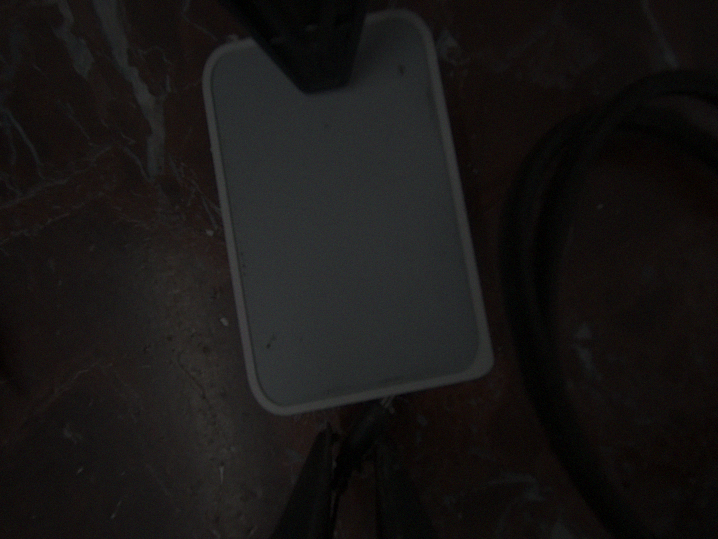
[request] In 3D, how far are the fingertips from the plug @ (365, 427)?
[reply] Around 0.8 centimeters
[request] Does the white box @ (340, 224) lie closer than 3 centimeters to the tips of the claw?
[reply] No
